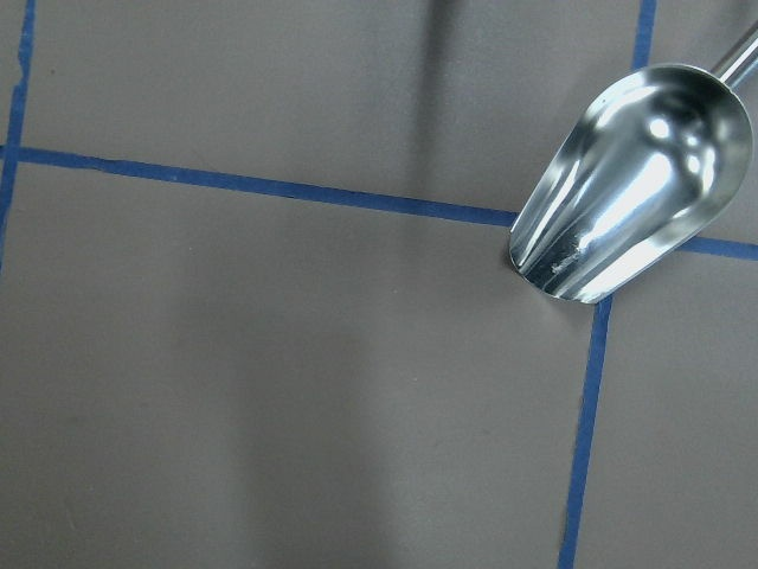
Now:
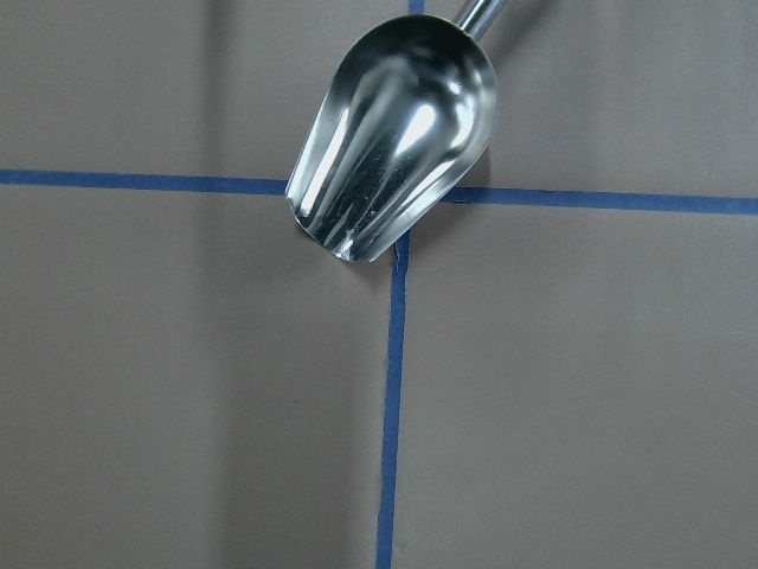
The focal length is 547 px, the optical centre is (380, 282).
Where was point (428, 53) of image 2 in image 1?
[674, 105]
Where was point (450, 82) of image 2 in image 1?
[689, 134]
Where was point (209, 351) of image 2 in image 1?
[401, 376]
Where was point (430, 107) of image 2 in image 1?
[665, 158]
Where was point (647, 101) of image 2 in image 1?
out of view
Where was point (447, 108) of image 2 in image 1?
[680, 160]
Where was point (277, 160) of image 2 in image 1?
[487, 191]
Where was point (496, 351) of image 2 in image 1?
[692, 398]
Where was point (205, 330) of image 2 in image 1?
[399, 354]
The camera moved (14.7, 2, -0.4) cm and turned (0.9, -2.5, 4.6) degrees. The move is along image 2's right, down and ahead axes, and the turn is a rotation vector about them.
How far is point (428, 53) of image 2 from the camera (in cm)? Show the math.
Same point in image 1: (674, 105)
Lens distortion: small
Corrected for the turn = (674, 105) rotated by (-0.9, 2.5, -4.6) degrees = (689, 86)
Parallax in x = 689 − 428 = 261 px
Pixels from centre = 689 − 380 = 309 px
Depth = (focal length × move right − pixels from centre × move ahead) ÷ parallax = (547 × 14.7 − 309 × (-0.4)) ÷ 261 = (8040.9 − (-123.6)) ÷ 261 = 8164.5 ÷ 261 = 31.3 cm
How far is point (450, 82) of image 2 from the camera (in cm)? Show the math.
Same point in image 1: (689, 134)
Lens distortion: small
Corrected for the turn = (689, 134) rotated by (-0.9, 2.5, -4.6) degrees = (707, 114)
Parallax in x = 707 − 450 = 257 px
Pixels from centre = 707 − 380 = 327 px
Depth = (focal length × move right − pixels from centre × move ahead) ÷ parallax = (547 × 14.7 − 327 × (-0.4)) ÷ 257 = (8040.9 − (-130.8)) ÷ 257 = 8171.7 ÷ 257 = 31.8 cm
